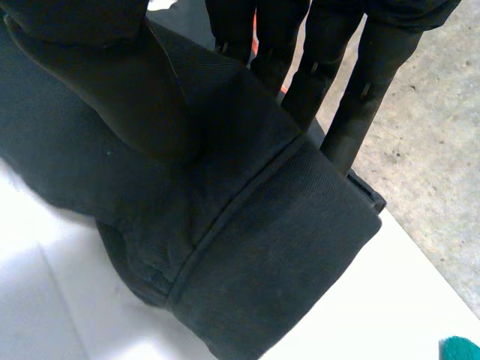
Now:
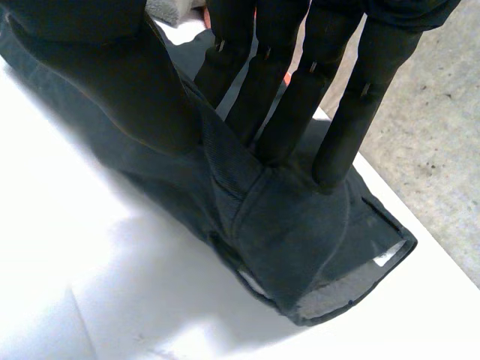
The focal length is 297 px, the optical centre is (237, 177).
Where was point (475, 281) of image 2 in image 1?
[433, 262]
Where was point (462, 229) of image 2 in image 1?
[423, 214]
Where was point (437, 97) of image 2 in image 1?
[403, 88]
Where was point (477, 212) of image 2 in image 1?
[436, 197]
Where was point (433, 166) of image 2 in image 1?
[398, 154]
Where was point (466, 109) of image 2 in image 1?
[428, 100]
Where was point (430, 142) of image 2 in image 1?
[395, 131]
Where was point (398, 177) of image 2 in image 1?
[366, 165]
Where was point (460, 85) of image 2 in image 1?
[423, 77]
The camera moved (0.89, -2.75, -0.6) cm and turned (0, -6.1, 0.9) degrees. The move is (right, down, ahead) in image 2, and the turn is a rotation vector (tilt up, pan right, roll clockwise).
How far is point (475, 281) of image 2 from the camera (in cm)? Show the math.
In image 1: (433, 262)
Lens distortion: small
With the camera's turn undone = (433, 262) rotated by (0, 6.1, -0.9) degrees = (483, 265)
Parallax in y = 265 − 281 = -16 px
Pixels from centre = 265 − 177 = 88 px
Depth = (focal length × move down − pixels from centre × move ahead) / parallax = (297 × (-2.75) − 88 × (-0.6)) / (-16) = (-816.75 − (-52.8)) / (-16) = -763.95 / (-16) = 47.7 cm
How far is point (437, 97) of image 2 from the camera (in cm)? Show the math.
In image 1: (403, 88)
Lens distortion: small
With the camera's turn undone = (403, 88) rotated by (0, 6.1, -0.9) degrees = (446, 79)
Parallax in y = 79 − 97 = -18 px
Pixels from centre = 79 − 177 = -98 px
Depth = (focal length × move down − pixels from centre × move ahead) / parallax = (297 × (-2.75) − (-98) × (-0.6)) / (-18) = (-816.75 − 58.8) / (-18) = -875.55 / (-18) = 48.6 cm
